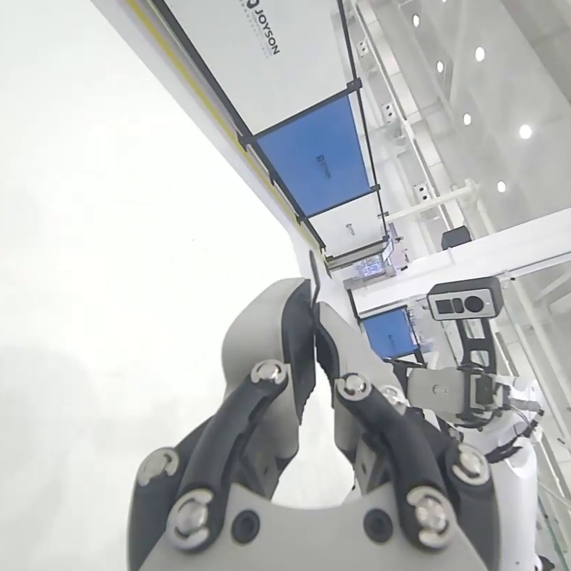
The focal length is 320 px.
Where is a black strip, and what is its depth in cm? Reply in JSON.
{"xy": [354, 85], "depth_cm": 204.0}
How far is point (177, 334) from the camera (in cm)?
29.2
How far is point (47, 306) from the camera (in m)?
0.185
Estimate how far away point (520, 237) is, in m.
2.965
